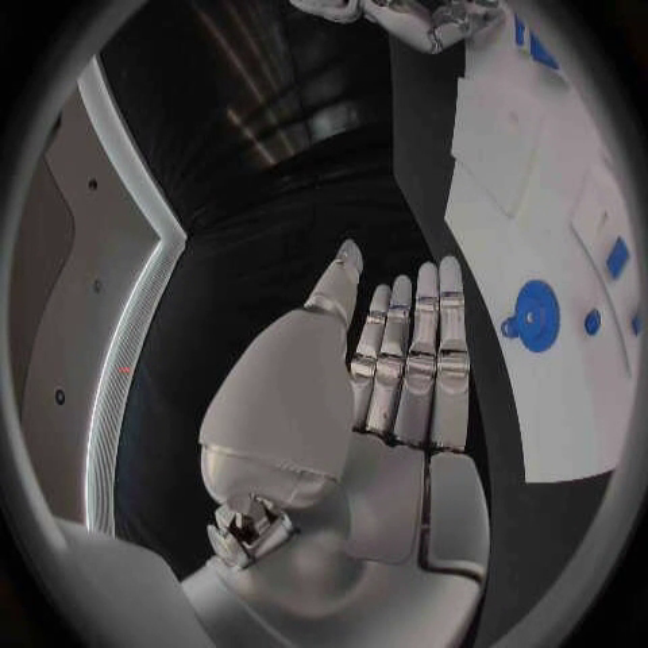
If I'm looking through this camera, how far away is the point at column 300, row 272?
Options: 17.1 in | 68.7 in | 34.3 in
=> 34.3 in
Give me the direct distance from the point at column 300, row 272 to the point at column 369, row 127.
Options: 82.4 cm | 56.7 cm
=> 82.4 cm
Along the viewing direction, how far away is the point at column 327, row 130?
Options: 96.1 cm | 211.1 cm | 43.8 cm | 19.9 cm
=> 96.1 cm
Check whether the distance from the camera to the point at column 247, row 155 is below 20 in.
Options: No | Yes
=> No
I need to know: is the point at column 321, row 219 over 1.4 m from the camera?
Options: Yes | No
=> No
